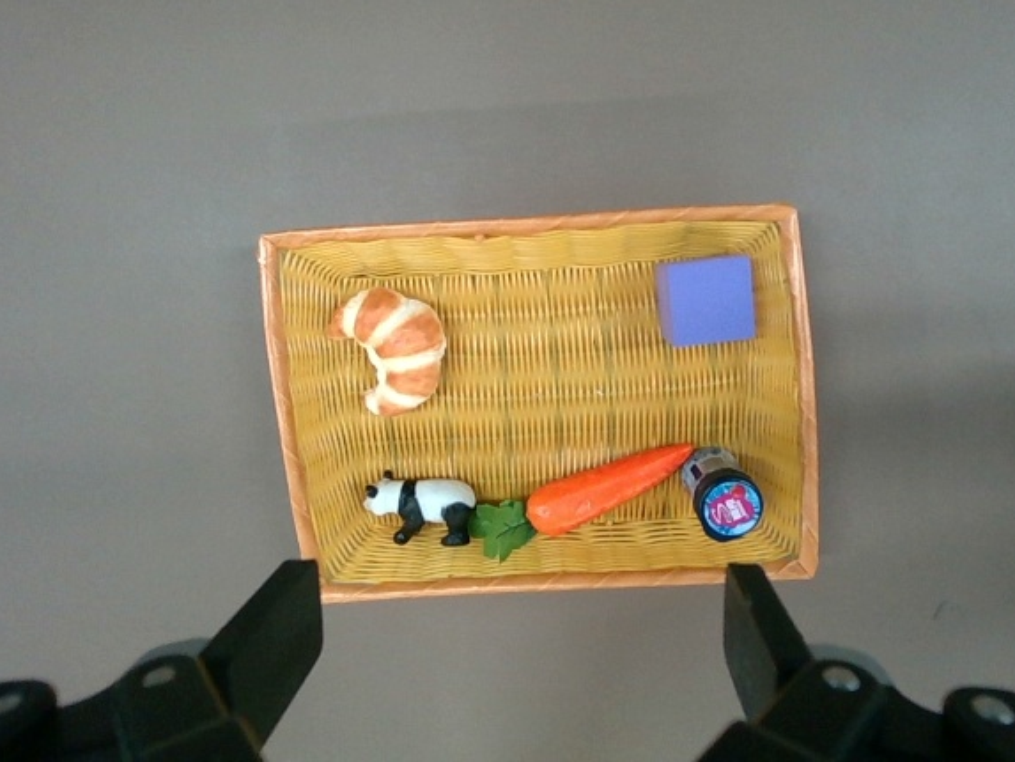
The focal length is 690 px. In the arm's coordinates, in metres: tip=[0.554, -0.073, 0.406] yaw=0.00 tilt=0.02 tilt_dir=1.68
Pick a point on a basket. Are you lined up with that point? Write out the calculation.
Basket: at (565, 381)
Where the gripper would land: (554, 384)
Offset right in the image ≈ 0.009 m
Offset up in the image ≈ 0.003 m
Image right, in the arm's axes = (cos(yaw), sin(yaw)) = (cos(0.00), sin(0.00)) = (1.000, 0.000)
Image up, in the arm's axes = (-sin(yaw), cos(yaw)) = (0.000, 1.000)
Move = offset right × image right + offset up × image up = 0.009 × (1.000, 0.000) + 0.003 × (0.000, 1.000) = (0.009, 0.003) m
Target = tip + move = (0.554, -0.073) + (0.009, 0.003) = (0.563, -0.070) m
Length of the move = √(0.009² + 0.003²) = 0.009 m
Lined up (within 0.02 m)? 0.009 < 0.02, so yes
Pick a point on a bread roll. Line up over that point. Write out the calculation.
Bread roll: at (401, 332)
Where the gripper would land: (554, 384)
Offset right in the image ≈ -0.114 m
Offset up in the image ≈ 0.048 m
Image right, in the arm's axes = (cos(yaw), sin(yaw)) = (cos(0.00), sin(0.00)) = (1.000, 0.000)
Image up, in the arm's axes = (-sin(yaw), cos(yaw)) = (0.000, 1.000)
Move = offset right × image right + offset up × image up = -0.114 × (1.000, 0.000) + 0.048 × (0.000, 1.000) = (-0.114, 0.048) m
Target = tip + move = (0.554, -0.073) + (-0.114, 0.048) = (0.440, -0.025) m
Length of the move = √((-0.114)² + 0.048²) = 0.124 m
Lined up already (within 0.02 m)? 0.124 ≥ 0.02, so no
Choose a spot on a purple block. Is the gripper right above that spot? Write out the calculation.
Purple block: at (707, 305)
Where the gripper would land: (554, 384)
Offset right in the image ≈ 0.113 m
Offset up in the image ≈ 0.065 m
Image right, in the arm's axes = (cos(yaw), sin(yaw)) = (cos(0.00), sin(0.00)) = (1.000, 0.000)
Image up, in the arm's axes = (-sin(yaw), cos(yaw)) = (0.000, 1.000)
Move = offset right × image right + offset up × image up = 0.113 × (1.000, 0.000) + 0.065 × (0.000, 1.000) = (0.113, 0.065) m
Target = tip + move = (0.554, -0.073) + (0.113, 0.065) = (0.667, -0.008) m
Length of the move = √(0.113² + 0.065²) = 0.130 m
Lined up (within 0.02 m)? 0.130 ≥ 0.02, so no
